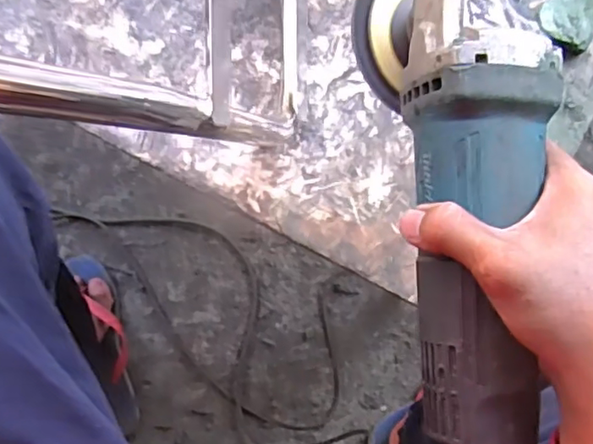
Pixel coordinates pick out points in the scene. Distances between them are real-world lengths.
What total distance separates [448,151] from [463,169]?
0.011 m

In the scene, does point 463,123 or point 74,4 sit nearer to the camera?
point 463,123

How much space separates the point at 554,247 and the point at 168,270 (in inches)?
28.11

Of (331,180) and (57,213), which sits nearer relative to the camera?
(331,180)

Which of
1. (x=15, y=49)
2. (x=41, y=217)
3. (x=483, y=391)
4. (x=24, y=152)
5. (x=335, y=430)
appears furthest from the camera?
(x=24, y=152)

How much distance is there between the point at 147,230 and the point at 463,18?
2.324 feet

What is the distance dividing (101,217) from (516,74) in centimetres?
74.9

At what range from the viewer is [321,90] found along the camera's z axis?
1.684ft

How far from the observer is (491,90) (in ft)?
0.850

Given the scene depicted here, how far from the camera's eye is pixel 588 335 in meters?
0.229

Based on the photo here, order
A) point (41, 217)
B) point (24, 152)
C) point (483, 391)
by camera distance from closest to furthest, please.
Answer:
point (483, 391)
point (41, 217)
point (24, 152)

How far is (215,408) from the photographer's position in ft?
2.737

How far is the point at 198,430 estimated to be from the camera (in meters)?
0.826

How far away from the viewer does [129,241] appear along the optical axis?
0.903 metres

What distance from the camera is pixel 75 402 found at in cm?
36.6

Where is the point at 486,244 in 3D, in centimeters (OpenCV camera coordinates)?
(8.0, 1.0, 24.0)

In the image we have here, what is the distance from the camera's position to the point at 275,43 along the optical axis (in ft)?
1.717

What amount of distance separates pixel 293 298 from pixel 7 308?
21.62 inches

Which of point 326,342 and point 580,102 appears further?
point 326,342

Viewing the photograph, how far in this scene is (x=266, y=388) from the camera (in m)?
0.847

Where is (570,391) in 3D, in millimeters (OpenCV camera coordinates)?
(121, 75, 241)

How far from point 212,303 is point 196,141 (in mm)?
421

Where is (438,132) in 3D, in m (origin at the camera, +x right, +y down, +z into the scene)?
(0.066, -0.040, 0.272)
